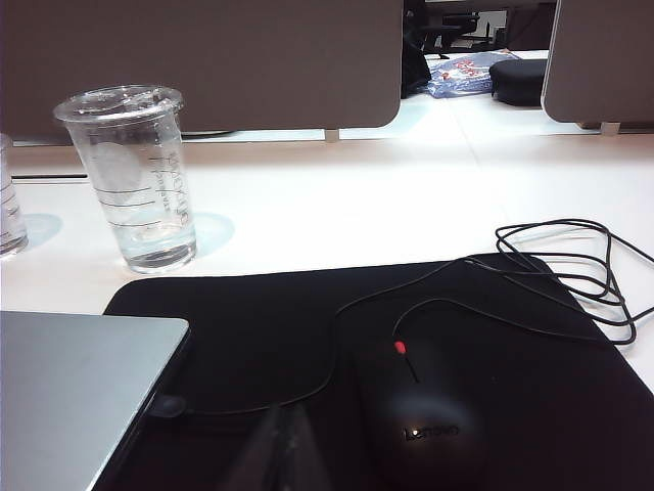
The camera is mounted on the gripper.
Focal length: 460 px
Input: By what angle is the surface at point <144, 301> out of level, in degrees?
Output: 2
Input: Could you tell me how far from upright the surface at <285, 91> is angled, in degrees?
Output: 4
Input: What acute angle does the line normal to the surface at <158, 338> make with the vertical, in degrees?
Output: 1
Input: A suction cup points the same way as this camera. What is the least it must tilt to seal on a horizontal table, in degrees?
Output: 60
